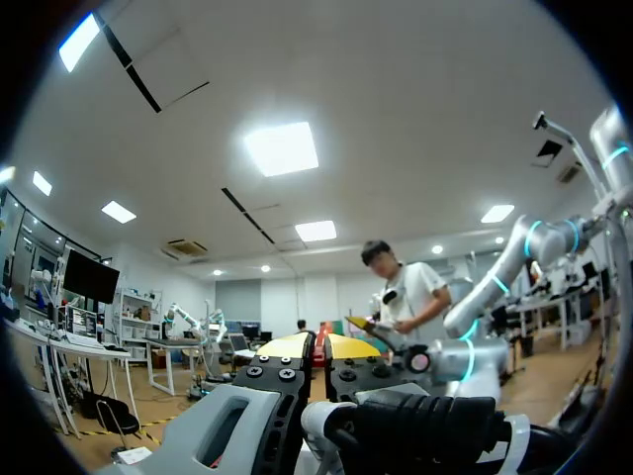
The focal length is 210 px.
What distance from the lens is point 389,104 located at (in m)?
1.41

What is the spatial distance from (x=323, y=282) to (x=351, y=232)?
2.05 m

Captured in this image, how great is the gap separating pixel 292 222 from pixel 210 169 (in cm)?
154.1

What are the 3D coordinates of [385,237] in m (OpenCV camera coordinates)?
(1.243, -0.151, 3.950)

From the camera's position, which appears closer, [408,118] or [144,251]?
[408,118]

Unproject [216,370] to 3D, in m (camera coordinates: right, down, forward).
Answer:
(-1.449, 1.735, 2.245)

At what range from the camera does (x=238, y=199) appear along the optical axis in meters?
2.51

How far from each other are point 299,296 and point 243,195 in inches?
137.06

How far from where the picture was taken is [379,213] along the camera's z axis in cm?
311.2

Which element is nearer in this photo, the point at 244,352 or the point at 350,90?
the point at 350,90

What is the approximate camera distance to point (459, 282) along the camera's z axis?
2.06m

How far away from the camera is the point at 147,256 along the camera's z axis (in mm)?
3670

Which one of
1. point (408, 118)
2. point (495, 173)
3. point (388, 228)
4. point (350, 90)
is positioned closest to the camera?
point (350, 90)

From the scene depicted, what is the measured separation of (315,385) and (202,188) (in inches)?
140.69

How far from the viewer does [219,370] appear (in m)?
2.29

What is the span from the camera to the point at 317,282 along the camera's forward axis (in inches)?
208.03

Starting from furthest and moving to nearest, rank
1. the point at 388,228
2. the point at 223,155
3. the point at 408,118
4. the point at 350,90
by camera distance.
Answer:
the point at 388,228, the point at 223,155, the point at 408,118, the point at 350,90

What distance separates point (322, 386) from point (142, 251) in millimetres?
4772

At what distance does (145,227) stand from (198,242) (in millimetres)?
1118

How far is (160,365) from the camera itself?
9.438ft

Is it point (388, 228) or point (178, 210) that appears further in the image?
point (388, 228)

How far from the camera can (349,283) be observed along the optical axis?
516.4cm

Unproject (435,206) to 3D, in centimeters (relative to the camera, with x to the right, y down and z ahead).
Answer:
(183.2, -61.6, 296.9)
